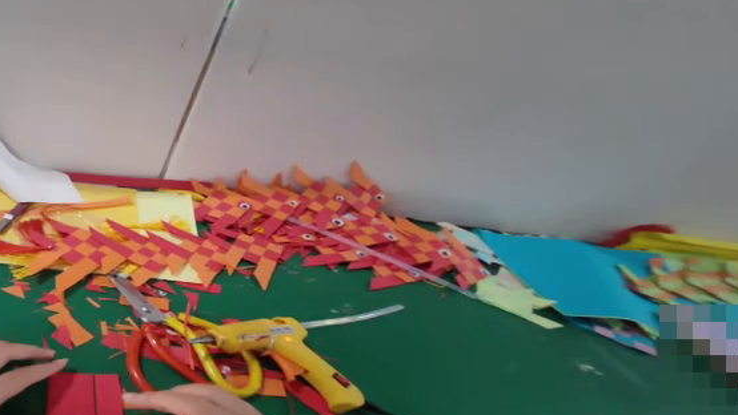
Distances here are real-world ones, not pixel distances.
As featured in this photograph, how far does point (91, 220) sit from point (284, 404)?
12.26 inches

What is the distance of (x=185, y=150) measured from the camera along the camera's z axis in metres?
0.548

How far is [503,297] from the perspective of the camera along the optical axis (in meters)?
0.686

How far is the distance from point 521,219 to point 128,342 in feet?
2.460

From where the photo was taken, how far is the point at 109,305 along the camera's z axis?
0.321m

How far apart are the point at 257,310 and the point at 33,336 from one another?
0.227 m

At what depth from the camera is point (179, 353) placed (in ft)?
1.016

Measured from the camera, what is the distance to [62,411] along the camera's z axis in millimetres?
212

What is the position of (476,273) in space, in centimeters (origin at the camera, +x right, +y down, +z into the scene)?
(12.9, 11.9, 70.9)

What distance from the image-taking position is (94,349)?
0.273 metres

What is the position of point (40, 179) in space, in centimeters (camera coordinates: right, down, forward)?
(-36.5, -6.4, 42.3)

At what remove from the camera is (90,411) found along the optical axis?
0.226 metres

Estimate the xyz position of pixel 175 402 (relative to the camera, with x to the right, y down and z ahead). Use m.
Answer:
(-0.089, 0.143, 0.206)

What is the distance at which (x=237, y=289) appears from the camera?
43.7cm

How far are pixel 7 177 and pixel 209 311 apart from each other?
320mm

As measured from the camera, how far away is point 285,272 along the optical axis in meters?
0.509
